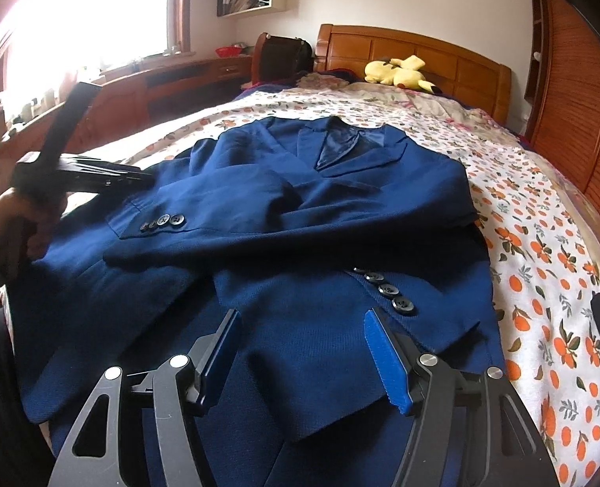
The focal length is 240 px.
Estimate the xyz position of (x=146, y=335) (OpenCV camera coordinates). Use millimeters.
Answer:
(-100, 58, 126)

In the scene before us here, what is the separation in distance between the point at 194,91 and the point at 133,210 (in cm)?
140.7

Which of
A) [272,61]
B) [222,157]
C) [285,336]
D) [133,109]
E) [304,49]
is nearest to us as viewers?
[285,336]

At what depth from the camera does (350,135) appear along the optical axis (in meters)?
0.47

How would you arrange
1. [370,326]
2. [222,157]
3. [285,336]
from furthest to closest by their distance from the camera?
[222,157], [285,336], [370,326]

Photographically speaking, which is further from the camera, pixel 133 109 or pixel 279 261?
pixel 133 109

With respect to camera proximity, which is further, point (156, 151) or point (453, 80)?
point (453, 80)

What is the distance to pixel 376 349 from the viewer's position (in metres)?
0.09

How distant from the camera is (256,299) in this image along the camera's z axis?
0.14 metres

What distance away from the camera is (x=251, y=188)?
226 mm

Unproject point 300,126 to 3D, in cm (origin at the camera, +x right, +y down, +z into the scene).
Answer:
(0.1, -26.1, 49.5)

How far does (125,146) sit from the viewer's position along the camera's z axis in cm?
50.2

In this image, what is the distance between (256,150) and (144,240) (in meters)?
0.24

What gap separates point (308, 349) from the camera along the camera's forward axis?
12.0 cm

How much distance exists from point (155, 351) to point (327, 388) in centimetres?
10.6

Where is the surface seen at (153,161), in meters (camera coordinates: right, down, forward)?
(-0.282, -0.161, 0.385)

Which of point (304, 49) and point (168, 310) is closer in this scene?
point (168, 310)

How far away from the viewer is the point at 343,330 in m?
0.13

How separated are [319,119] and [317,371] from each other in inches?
21.21

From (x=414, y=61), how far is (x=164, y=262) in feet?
5.75

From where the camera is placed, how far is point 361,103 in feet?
2.87

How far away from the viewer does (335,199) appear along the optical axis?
23.8 centimetres

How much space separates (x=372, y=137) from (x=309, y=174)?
26.6 centimetres
